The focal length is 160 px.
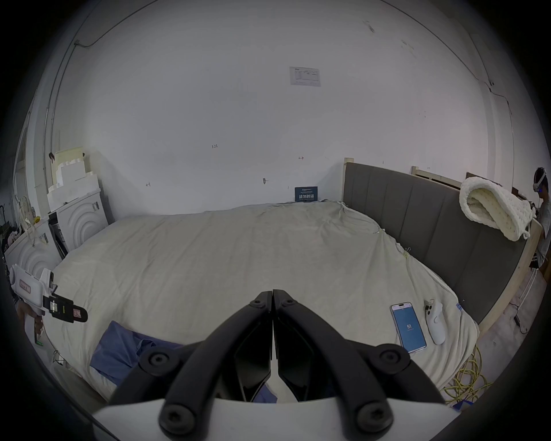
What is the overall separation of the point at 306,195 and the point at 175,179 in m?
1.031

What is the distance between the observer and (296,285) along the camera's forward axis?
460 millimetres

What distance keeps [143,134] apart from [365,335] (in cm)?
171.5

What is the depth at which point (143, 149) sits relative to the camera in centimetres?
95.1

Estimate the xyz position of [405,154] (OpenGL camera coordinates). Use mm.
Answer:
(1211, 615, -1121)

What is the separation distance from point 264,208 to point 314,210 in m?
0.327

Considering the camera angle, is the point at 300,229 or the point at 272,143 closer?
the point at 300,229

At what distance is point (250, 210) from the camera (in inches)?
41.63

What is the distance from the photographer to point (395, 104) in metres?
0.929

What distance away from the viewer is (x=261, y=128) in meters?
1.008

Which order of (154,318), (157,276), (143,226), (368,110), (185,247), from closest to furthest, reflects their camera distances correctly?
(154,318), (157,276), (185,247), (143,226), (368,110)

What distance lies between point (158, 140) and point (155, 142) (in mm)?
33

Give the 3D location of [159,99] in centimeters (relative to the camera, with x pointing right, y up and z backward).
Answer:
(-89.9, 94.2, -81.0)

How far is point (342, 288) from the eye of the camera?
42.4cm

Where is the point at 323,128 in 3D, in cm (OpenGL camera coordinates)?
(34.3, 67.2, -103.0)

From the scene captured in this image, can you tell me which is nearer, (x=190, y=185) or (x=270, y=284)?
(x=270, y=284)

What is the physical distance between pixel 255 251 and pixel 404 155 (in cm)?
154.1

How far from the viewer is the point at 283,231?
76.3cm

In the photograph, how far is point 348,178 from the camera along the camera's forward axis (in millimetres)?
1017

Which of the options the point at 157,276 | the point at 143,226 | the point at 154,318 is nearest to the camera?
the point at 154,318

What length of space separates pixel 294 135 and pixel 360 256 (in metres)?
0.908

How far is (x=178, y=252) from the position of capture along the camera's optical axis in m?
0.621

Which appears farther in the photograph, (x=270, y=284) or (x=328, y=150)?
(x=328, y=150)
